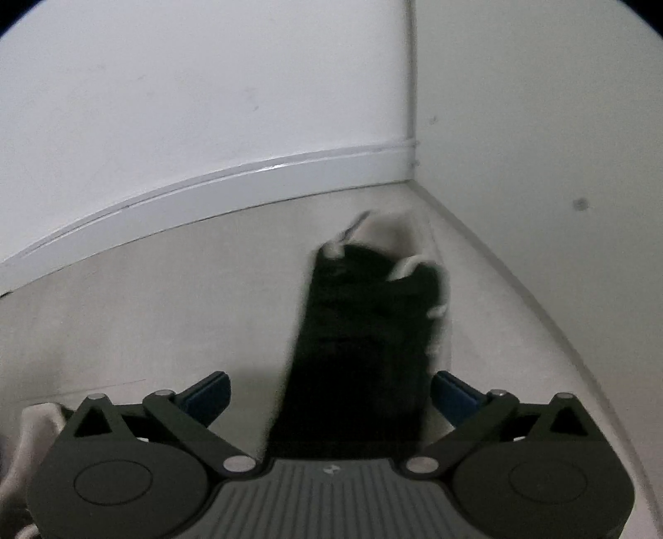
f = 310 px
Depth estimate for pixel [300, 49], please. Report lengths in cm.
28.2 cm
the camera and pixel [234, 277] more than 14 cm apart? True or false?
true
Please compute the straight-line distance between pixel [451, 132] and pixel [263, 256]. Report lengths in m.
0.253 m
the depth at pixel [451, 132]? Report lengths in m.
0.303 m
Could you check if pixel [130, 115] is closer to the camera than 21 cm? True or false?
false
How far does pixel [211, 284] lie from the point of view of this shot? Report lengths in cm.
27.2 cm
